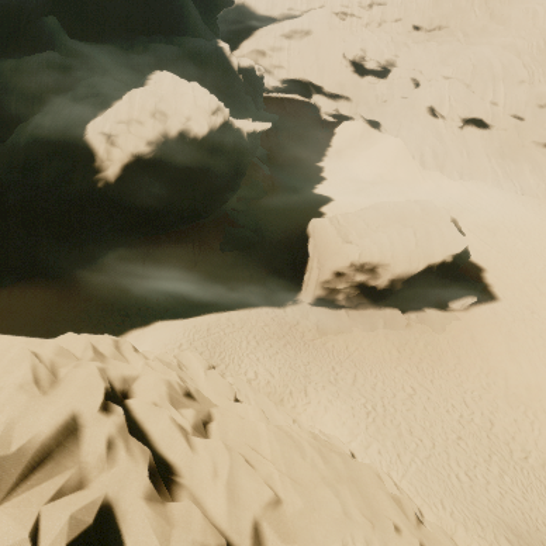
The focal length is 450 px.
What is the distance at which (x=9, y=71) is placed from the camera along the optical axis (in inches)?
1057

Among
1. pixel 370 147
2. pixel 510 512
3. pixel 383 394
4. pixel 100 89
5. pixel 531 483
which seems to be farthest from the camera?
pixel 370 147

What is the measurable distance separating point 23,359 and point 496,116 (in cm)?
4856

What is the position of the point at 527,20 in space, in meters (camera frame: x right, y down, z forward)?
(28.25, -28.21, 47.84)

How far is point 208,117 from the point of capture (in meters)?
25.7

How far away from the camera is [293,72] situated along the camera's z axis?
197ft

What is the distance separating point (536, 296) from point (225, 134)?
21196 millimetres

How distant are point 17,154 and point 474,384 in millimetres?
26017

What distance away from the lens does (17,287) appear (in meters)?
23.8

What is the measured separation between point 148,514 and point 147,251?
79.0 ft

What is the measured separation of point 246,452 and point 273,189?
34242 mm

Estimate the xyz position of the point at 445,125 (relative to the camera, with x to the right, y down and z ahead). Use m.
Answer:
(18.42, -15.91, 47.15)

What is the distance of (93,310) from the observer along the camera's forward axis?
958 inches

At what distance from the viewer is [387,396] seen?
70.3 ft

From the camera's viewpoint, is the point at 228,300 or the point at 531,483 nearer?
the point at 531,483

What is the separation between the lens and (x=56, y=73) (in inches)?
1034

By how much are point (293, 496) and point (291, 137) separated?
50.6 meters

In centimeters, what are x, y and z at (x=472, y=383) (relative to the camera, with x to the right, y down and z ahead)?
(962, 519, 2289)

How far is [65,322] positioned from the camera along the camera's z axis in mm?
23411

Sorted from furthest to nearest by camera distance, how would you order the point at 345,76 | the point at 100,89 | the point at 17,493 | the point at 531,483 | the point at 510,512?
the point at 345,76
the point at 100,89
the point at 531,483
the point at 510,512
the point at 17,493

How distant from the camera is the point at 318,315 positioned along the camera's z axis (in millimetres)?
26594

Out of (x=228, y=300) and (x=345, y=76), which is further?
(x=345, y=76)

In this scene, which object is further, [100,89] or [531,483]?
[100,89]
